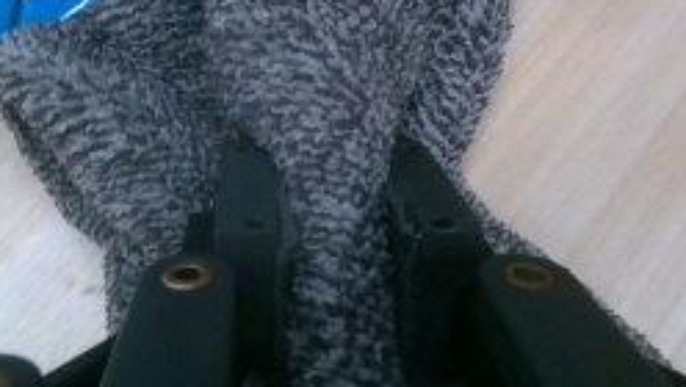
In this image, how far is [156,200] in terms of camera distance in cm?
8.4

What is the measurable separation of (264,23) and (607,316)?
0.057 metres

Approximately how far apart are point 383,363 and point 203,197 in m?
0.034

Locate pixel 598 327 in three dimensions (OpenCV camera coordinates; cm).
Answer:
(2.5, 1.3, 6.4)

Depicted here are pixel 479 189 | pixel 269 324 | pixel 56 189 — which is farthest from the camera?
pixel 479 189

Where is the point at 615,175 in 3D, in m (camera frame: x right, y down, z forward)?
(0.058, -0.004, 0.139)

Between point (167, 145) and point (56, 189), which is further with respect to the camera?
point (56, 189)

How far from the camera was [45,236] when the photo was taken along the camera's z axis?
0.115m

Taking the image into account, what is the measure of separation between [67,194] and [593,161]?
0.111 m

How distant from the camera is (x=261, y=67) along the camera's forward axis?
0.085 metres

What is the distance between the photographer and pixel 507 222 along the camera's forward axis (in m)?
0.133

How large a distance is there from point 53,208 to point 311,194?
0.065m

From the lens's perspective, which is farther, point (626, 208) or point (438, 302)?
point (626, 208)

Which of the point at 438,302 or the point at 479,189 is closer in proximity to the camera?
the point at 438,302

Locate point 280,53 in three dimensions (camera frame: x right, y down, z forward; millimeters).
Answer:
(-9, -20, 85)

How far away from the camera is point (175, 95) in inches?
3.52

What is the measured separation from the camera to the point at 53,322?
0.113 metres

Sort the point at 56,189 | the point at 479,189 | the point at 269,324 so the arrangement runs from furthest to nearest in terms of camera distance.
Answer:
the point at 479,189
the point at 56,189
the point at 269,324

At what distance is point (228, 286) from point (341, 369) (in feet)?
0.065

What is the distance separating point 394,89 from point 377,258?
0.026 m

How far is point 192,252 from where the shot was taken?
0.075 meters

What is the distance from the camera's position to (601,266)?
135mm

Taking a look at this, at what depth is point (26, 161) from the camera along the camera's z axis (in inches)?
4.58
